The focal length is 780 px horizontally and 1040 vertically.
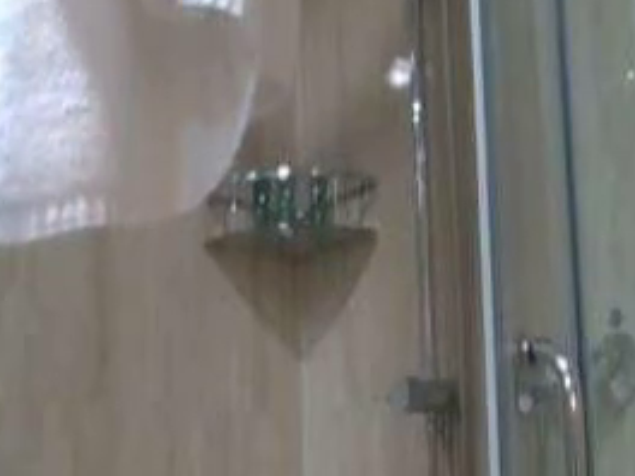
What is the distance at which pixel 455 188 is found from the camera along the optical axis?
3.732 ft

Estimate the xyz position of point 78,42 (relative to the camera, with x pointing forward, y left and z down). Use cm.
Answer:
(44.5, 13.6, -8.2)

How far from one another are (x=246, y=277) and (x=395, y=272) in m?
0.272

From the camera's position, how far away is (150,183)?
0.487 meters

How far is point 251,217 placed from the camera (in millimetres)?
1325

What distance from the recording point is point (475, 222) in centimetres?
111.5

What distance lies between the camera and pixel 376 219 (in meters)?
1.280

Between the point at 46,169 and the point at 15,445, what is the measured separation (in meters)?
0.756

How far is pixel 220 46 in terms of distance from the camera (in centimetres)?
46.0

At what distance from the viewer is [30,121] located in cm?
43.4

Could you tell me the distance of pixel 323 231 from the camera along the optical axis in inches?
51.96

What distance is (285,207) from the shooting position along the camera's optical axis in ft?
4.335

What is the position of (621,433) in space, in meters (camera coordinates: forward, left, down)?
(0.725, -0.287, 0.140)

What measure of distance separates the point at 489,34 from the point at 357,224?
1.115ft

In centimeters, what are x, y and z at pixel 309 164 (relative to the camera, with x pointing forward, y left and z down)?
(138.9, 1.8, -9.5)
